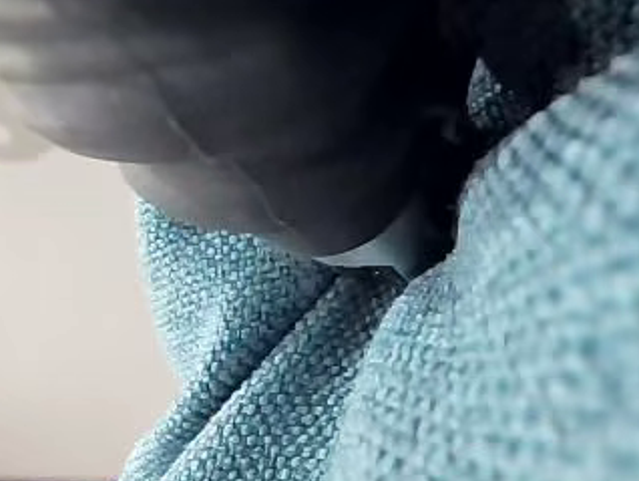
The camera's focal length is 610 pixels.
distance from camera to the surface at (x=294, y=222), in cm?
The camera is 7.3 centimetres from the surface at (x=294, y=222).
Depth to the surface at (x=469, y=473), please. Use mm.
62 millimetres from the camera.
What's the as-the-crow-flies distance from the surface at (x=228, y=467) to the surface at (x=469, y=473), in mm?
They're about 39 millimetres apart.
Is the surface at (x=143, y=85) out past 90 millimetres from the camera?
No.
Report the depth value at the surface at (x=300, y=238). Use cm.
About 7.5 centimetres from the camera.
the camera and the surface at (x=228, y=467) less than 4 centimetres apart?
No.
